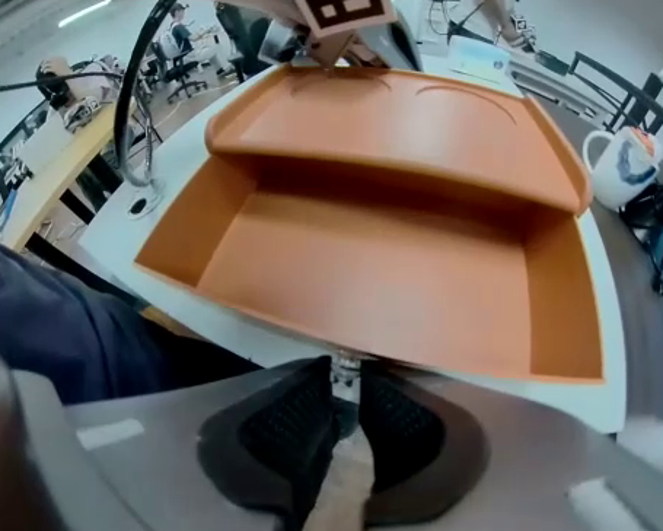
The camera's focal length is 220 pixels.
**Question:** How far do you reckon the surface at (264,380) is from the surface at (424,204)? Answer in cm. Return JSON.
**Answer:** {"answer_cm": 15.2}

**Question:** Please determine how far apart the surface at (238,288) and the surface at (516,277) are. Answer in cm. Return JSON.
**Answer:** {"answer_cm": 19.2}

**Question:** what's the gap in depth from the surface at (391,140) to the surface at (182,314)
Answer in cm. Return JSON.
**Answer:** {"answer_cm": 2.9}

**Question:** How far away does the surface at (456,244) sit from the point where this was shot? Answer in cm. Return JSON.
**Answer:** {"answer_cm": 13.8}

